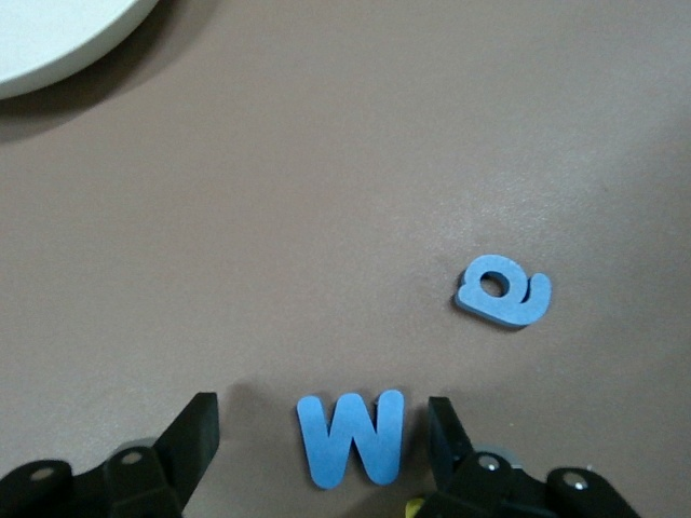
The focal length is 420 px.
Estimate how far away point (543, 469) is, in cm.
15.0
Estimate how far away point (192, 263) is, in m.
0.173
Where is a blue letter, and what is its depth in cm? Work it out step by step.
Position in the image: (327, 448)
Endpoints: (305, 443), (401, 436)
Span in pixels = √((401 - 305)² + (443 - 436)²) = 96 px
Physical span ≈ 3.4 cm
Depth = focal length · physical span / span in pixels = 420 · 3.4 / 96 = 14.9 cm
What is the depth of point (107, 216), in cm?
17.9
